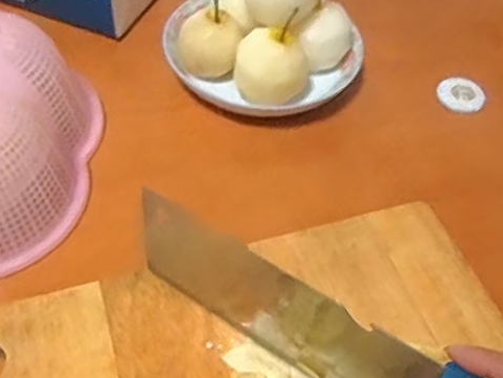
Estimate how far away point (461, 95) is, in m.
0.535
